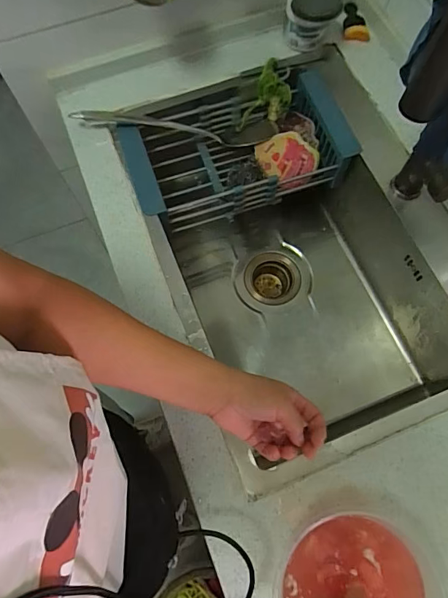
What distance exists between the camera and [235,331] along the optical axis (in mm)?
792

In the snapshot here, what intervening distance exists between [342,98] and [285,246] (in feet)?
0.949

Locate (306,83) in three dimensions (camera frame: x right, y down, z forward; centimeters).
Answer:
(15.4, -40.2, 76.3)

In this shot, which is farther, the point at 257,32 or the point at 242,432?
the point at 257,32

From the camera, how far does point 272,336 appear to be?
2.559 ft

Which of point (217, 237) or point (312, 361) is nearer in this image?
point (312, 361)

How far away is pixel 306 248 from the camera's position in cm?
99.8

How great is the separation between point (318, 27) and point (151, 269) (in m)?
0.533

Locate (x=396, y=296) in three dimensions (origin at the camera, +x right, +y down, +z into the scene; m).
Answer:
(0.314, -0.004, 0.743)

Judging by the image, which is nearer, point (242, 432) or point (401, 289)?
point (242, 432)

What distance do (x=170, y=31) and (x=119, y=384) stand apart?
639 mm

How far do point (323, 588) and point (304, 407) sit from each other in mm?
191

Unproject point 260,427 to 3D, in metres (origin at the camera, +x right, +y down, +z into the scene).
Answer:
(0.038, 0.134, 0.426)

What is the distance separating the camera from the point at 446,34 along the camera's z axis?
291mm

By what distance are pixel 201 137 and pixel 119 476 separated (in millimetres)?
617

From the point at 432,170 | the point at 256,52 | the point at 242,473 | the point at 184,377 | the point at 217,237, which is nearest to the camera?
the point at 184,377

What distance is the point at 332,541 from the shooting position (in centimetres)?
44.8

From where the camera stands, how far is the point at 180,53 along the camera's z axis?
0.735 meters

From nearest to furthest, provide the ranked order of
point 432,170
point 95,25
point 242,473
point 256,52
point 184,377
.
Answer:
point 184,377 < point 242,473 < point 432,170 < point 95,25 < point 256,52

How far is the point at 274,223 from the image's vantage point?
2.930 ft

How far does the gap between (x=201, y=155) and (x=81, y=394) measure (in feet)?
1.862

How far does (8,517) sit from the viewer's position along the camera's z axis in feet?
0.649

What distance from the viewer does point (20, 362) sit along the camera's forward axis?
0.859ft
